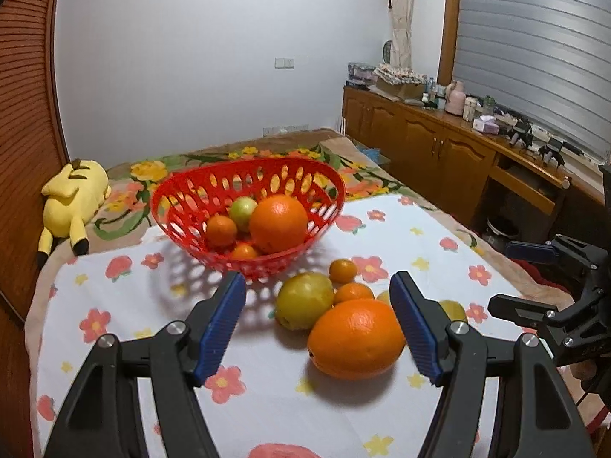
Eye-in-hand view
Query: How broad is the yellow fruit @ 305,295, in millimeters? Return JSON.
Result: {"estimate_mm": 56}
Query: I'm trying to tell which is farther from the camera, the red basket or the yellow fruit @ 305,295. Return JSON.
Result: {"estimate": "red basket"}
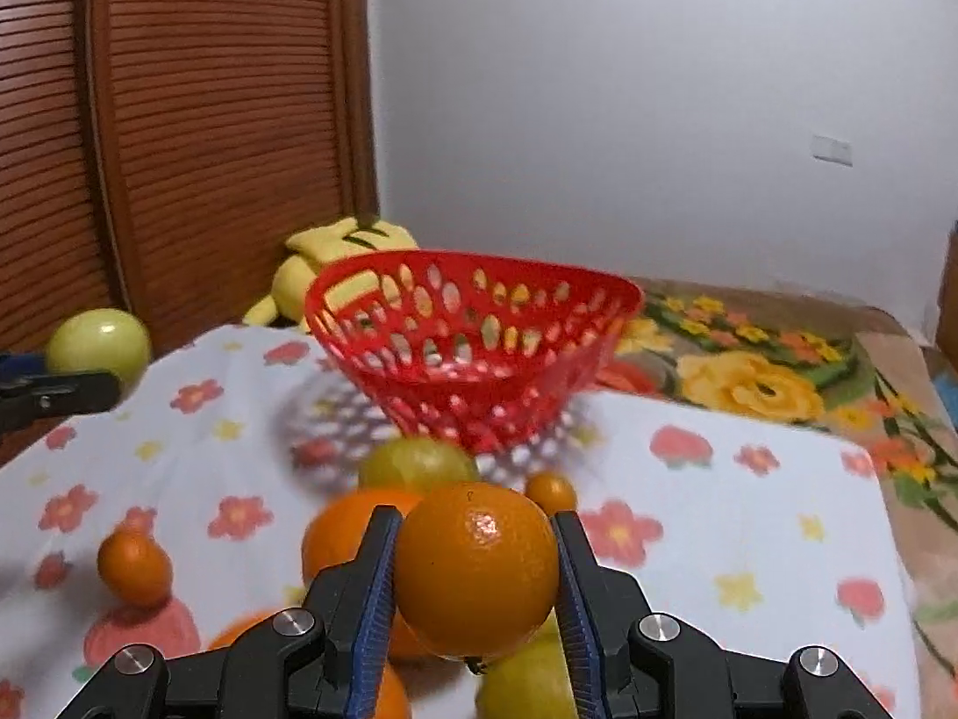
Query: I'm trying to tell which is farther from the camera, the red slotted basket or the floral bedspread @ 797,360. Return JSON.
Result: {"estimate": "floral bedspread"}
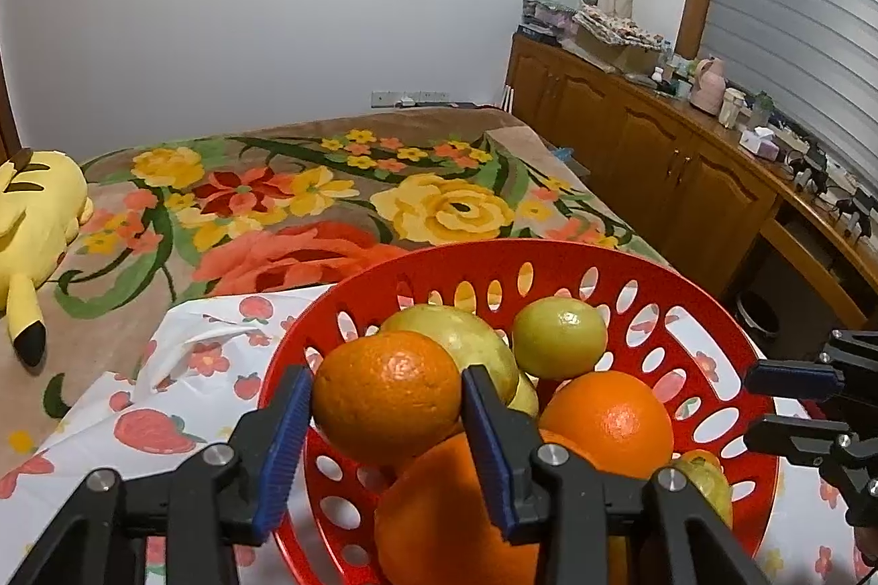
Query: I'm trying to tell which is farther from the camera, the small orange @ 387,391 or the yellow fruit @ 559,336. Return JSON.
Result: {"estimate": "yellow fruit"}
